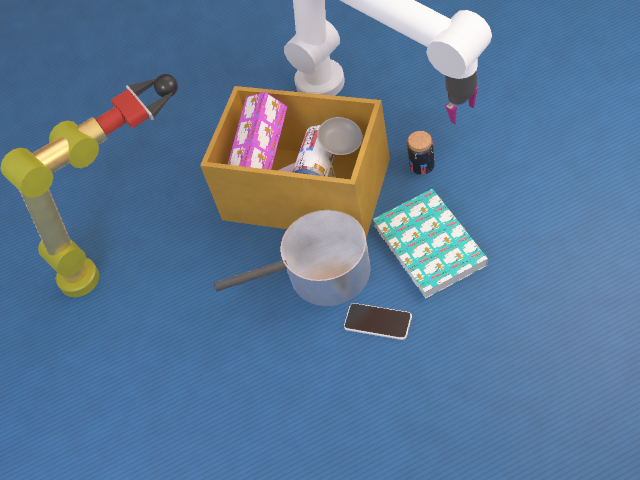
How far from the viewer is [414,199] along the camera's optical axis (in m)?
2.309

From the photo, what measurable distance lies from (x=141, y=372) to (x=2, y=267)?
529 mm

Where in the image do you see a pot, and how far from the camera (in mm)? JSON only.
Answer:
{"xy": [319, 257], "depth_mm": 2284}

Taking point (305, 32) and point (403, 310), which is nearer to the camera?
point (403, 310)

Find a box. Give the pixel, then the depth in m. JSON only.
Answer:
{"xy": [258, 132], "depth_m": 2.235}

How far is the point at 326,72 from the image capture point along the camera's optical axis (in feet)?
8.375

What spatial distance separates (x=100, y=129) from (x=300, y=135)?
1.760ft

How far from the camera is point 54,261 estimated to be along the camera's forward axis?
7.287 ft

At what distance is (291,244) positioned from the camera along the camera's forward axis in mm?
2247

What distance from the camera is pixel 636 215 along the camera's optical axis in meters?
2.218

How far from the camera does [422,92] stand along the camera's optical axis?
8.365 feet

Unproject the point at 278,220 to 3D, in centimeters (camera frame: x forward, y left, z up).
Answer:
(233.1, 10.3, 4.8)

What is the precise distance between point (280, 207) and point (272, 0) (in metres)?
0.875

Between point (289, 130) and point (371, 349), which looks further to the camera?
point (289, 130)

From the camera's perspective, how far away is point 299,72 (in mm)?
2617

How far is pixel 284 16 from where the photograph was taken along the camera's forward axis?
2813 millimetres

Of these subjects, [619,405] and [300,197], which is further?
[300,197]

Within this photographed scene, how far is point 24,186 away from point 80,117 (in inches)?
28.75

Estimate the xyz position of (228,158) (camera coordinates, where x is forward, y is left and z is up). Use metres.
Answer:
(2.353, 0.229, 0.204)
